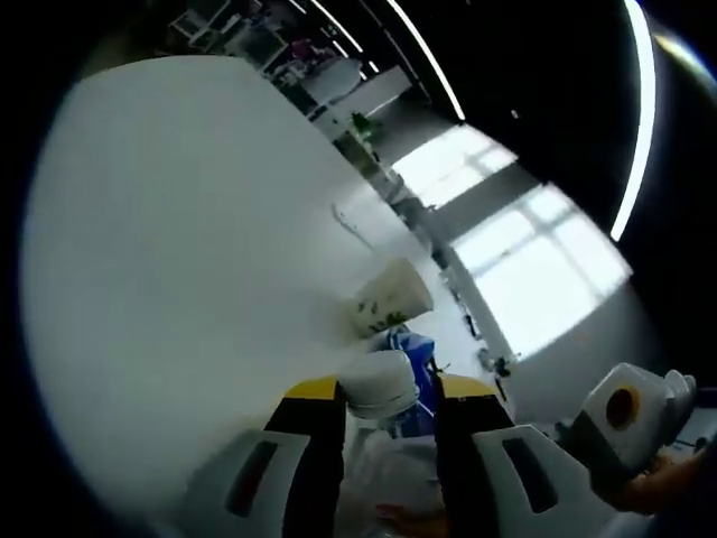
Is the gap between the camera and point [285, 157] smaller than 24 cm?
No.
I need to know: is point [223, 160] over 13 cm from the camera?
Yes.
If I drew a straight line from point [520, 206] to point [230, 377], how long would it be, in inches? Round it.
131 in.
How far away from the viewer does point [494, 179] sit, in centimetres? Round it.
301 cm.
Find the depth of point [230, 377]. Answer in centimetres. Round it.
11 cm.
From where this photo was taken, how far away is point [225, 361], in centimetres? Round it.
11 cm.
